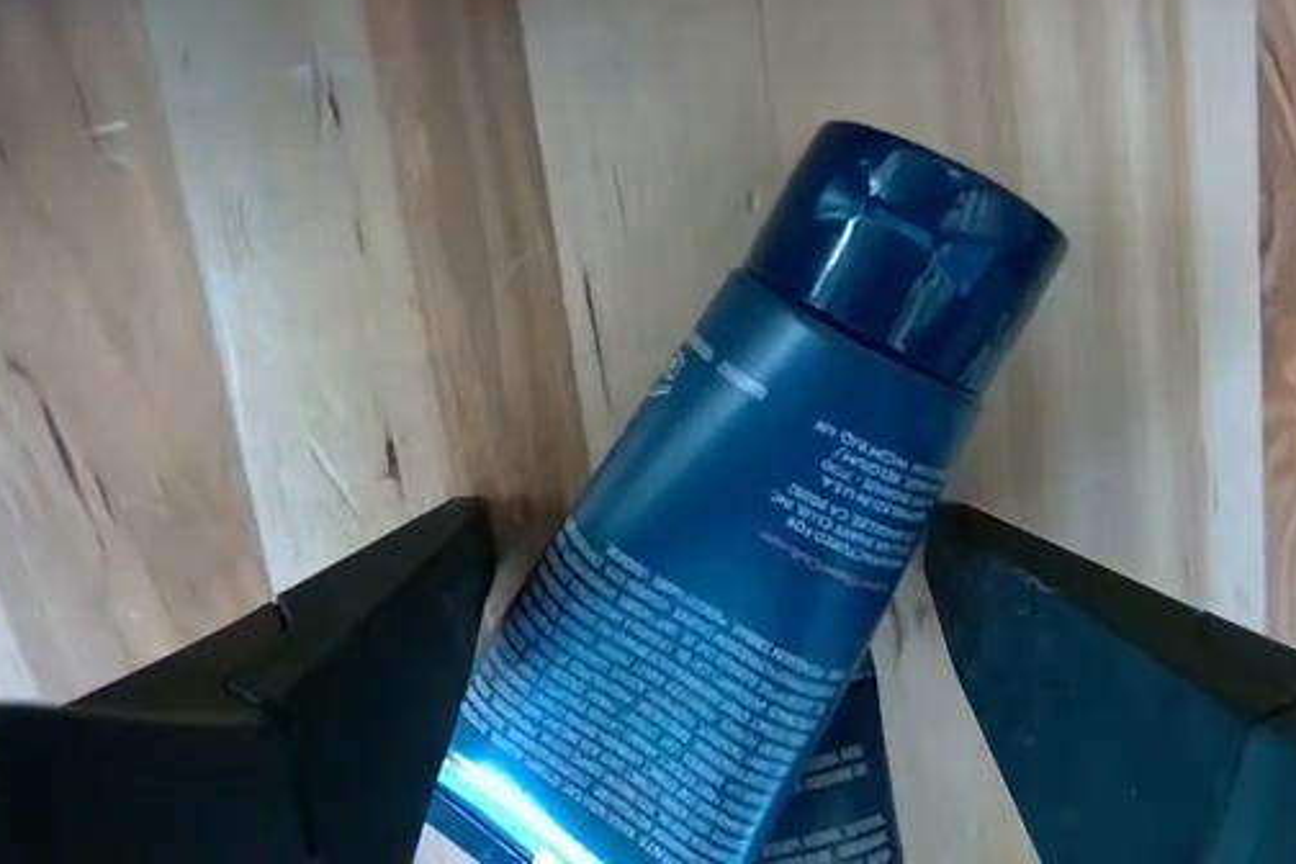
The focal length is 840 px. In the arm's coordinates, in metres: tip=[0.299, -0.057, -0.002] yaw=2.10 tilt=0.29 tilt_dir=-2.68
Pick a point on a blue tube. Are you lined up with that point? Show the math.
Blue tube: pixel (659, 744)
Going straight down, the gripper lands at: (709, 555)
Gap right in the image ≈ -0.008 m
Gap up in the image ≈ -0.015 m
Image right, in the arm's axes = (cos(yaw), sin(yaw)) = (cos(2.10), sin(2.10)) = (-0.505, 0.863)
Image up, in the arm's axes = (-sin(yaw), cos(yaw)) = (-0.863, -0.505)
Move = gap right × image right + gap up × image up = -0.008 × (-0.505, 0.863) + (-0.015) × (-0.863, -0.505) = (0.017, 0.001) m
Target = tip + move = (0.299, -0.057) + (0.017, 0.001) = (0.316, -0.056) m
Length of the move = √(0.017² + 0.001²) = 0.017 m
Lined up (within 0.02 m)? 0.017 < 0.02, so yes
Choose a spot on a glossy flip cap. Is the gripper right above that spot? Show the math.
Glossy flip cap: pixel (903, 248)
Going straight down, the gripper lands at: (709, 555)
Gap right in the image ≈ 0.015 m
Gap up in the image ≈ 0.036 m
Image right, in the arm's axes = (cos(yaw), sin(yaw)) = (cos(2.10), sin(2.10)) = (-0.505, 0.863)
Image up, in the arm's axes = (-sin(yaw), cos(yaw)) = (-0.863, -0.505)
Move = gap right × image right + gap up × image up = 0.015 × (-0.505, 0.863) + 0.036 × (-0.863, -0.505) = (-0.039, -0.005) m
Target = tip + move = (0.299, -0.057) + (-0.039, -0.005) = (0.260, -0.062) m
Length of the move = √((-0.039)² + (-0.005)²) = 0.039 m
Lined up (within 0.02 m)? 0.039 ≥ 0.02, so no
